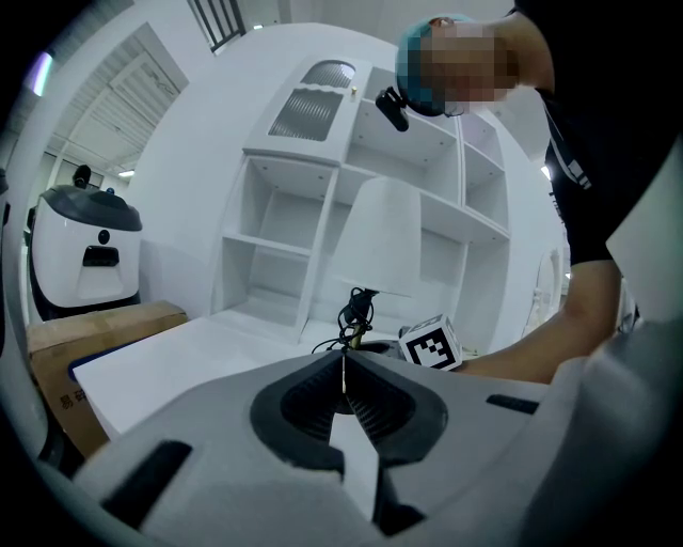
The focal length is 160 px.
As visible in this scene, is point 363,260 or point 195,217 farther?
point 195,217

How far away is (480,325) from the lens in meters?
0.531

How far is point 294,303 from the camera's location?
617mm

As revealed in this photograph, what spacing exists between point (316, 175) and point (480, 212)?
76.2 centimetres

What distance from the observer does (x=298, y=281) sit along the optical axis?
62.1cm

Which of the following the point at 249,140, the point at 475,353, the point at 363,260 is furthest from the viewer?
the point at 475,353

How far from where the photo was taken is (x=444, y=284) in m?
0.685

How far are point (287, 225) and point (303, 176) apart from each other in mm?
218

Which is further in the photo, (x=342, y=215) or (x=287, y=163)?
(x=342, y=215)

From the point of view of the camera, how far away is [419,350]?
17.7cm

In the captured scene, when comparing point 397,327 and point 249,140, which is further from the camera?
point 397,327

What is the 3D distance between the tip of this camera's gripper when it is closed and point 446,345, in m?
0.137

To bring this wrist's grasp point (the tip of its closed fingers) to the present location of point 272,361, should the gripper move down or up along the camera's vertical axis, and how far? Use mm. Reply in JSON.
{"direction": "down", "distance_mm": 137}

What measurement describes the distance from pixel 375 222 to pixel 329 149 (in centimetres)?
32.1

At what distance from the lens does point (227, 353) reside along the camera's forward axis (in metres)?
0.274

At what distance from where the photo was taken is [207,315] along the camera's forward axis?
0.372m

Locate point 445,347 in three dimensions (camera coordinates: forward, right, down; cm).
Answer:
(16.7, 12.6, 9.3)

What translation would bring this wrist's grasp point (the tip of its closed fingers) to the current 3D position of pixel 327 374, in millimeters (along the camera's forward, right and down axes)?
(-30, -16, 3)

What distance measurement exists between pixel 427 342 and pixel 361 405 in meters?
0.135

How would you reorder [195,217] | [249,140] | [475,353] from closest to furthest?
[249,140], [475,353], [195,217]

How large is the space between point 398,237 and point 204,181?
0.929 metres

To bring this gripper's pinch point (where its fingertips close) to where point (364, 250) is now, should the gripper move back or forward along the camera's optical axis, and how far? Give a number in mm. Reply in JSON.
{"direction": "forward", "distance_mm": 96}

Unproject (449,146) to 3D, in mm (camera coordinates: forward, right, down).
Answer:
(475, 428, -499)

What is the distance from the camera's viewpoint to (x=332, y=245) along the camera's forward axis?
2.118 feet

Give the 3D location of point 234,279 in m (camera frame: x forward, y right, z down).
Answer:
(0.478, -0.360, 0.025)

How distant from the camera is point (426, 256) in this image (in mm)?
676

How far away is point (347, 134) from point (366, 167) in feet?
0.971
